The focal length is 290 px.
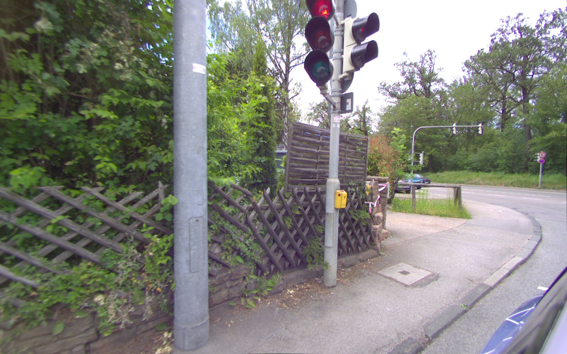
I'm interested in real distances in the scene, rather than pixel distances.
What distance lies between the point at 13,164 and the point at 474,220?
32.5 ft

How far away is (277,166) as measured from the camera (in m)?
4.85

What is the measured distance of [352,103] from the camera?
3.41 metres

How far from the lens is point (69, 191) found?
2282 mm

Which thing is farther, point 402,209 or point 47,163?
point 402,209

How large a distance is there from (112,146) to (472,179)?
137ft

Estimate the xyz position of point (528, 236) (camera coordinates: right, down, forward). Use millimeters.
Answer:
(5785, 1409, 6818)

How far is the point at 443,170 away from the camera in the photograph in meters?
47.9

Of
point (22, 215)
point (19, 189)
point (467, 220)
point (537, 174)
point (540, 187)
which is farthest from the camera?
point (537, 174)

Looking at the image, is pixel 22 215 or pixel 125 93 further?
pixel 125 93

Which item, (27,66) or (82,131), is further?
(82,131)

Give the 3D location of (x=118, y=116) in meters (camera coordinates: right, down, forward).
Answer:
(-1.27, -0.43, 2.31)

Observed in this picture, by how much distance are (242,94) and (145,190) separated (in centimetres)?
132

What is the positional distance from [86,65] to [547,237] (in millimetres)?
9554

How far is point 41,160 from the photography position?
2162mm

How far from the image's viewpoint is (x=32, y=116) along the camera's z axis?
6.52 ft

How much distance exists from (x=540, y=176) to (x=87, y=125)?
38.6 meters

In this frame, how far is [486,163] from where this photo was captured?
4186 cm

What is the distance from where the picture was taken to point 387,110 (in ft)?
175

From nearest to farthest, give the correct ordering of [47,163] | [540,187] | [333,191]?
[47,163] < [333,191] < [540,187]

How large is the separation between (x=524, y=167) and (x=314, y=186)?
146ft

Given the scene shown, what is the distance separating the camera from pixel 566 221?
9.43m

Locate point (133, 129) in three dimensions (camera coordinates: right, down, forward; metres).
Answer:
(-1.14, -0.34, 2.28)
